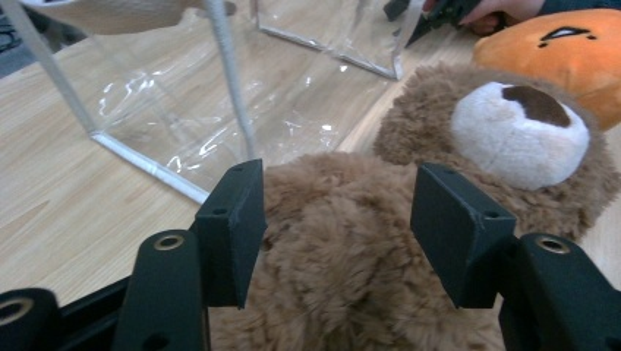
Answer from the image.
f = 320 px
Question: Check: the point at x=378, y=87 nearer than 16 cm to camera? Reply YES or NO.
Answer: NO

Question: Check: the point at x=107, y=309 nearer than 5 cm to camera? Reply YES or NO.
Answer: NO

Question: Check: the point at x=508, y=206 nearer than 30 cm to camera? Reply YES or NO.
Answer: YES

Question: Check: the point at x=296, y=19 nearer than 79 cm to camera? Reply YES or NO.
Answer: YES

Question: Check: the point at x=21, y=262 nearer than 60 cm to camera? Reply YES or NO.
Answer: YES

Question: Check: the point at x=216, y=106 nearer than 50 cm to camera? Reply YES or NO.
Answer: YES

